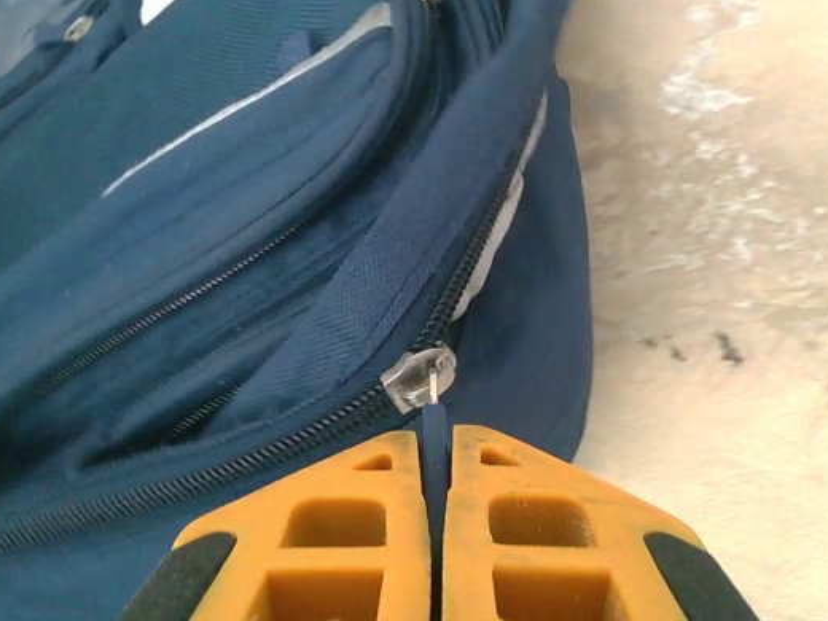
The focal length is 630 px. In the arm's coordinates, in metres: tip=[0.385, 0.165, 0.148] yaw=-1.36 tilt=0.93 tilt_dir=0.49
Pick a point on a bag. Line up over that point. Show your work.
Bag: at (252, 131)
Spot straight below the gripper: (585, 489)
Error right in the picture ≈ -0.056 m
Error up in the picture ≈ 0.081 m
Picture right, in the arm's axes = (cos(yaw), sin(yaw)) = (cos(-1.36), sin(-1.36)) = (0.209, -0.978)
Picture up, in the arm's axes = (-sin(yaw), cos(yaw)) = (0.978, 0.209)
Move = error right * picture right + error up * picture up = -0.056 * (0.209, -0.978) + 0.081 * (0.978, 0.209) = (0.068, 0.072) m
Target = tip + move = (0.385, 0.165) + (0.068, 0.072) = (0.453, 0.237) m
Distance to move = sqrt(0.068^2 + 0.072^2) = 0.099 m
Lined up already (within 0.02 m)? 0.099 >= 0.02, so no
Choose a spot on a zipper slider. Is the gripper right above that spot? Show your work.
Zipper slider: at (414, 382)
Spot straight below the gripper: (585, 489)
Error right in the picture ≈ -0.008 m
Error up in the picture ≈ 0.014 m
Picture right, in the arm's axes = (cos(yaw), sin(yaw)) = (cos(-1.36), sin(-1.36)) = (0.209, -0.978)
Picture up, in the arm's axes = (-sin(yaw), cos(yaw)) = (0.978, 0.209)
Move = error right * picture right + error up * picture up = -0.008 * (0.209, -0.978) + 0.014 * (0.978, 0.209) = (0.012, 0.011) m
Target = tip + move = (0.385, 0.165) + (0.012, 0.011) = (0.397, 0.176) m
Distance to move = sqrt(0.012^2 + 0.011^2) = 0.016 m
Lined up (within 0.02 m)? 0.016 < 0.02, so yes
